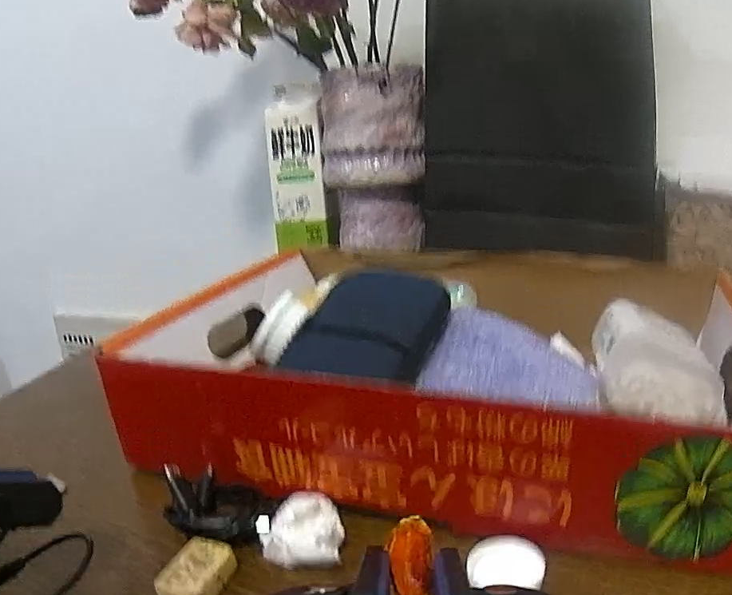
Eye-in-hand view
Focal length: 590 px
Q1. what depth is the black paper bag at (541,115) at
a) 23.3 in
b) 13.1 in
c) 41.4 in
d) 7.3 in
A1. a)

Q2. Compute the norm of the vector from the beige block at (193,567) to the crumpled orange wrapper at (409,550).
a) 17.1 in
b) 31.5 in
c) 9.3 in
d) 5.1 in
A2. d)

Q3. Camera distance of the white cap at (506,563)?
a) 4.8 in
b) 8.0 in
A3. b)

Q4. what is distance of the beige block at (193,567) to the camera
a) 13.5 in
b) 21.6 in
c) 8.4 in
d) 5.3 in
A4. c)

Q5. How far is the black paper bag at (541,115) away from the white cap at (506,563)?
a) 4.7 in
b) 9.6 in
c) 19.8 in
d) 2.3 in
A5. c)

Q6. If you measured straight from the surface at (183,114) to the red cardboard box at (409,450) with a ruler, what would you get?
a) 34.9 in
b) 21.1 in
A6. a)

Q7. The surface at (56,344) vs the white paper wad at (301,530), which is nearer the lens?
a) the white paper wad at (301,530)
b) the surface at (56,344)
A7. a)

